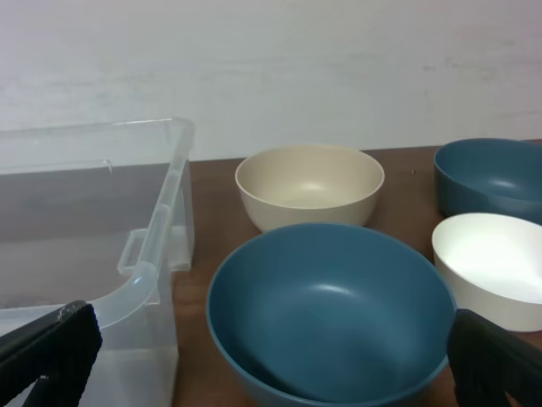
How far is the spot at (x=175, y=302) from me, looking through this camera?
approximately 0.339 meters
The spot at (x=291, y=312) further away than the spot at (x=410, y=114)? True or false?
false
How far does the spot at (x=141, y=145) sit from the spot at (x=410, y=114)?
approximately 0.403 meters
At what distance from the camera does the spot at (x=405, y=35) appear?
approximately 0.510 meters
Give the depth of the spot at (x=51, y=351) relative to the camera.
approximately 0.079 meters
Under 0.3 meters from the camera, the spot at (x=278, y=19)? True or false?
false
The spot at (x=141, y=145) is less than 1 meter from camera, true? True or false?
true
